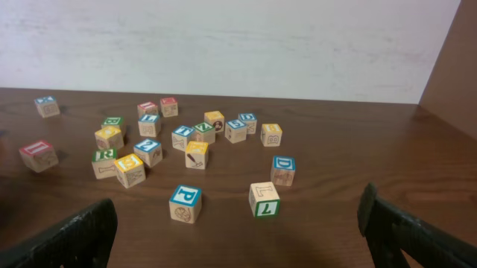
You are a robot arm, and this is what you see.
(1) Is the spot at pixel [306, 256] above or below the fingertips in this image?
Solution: Below.
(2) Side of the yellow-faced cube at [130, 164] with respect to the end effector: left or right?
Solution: left
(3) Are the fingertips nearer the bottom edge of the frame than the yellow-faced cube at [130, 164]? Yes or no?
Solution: Yes.
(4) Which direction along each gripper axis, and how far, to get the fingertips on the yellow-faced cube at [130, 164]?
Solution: 142mm left, 101mm down and 201mm forward.
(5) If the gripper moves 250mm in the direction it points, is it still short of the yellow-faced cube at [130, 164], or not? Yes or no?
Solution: No.
